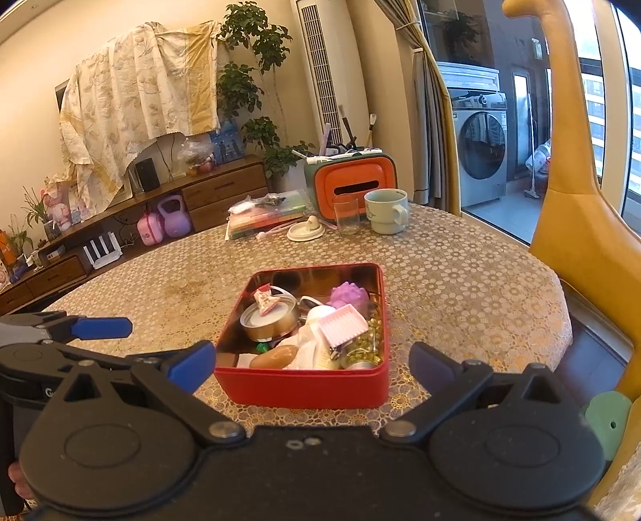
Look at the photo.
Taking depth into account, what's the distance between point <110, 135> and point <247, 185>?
approximately 1.0 m
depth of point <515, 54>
approximately 1.5 m
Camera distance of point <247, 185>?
approximately 1.7 m
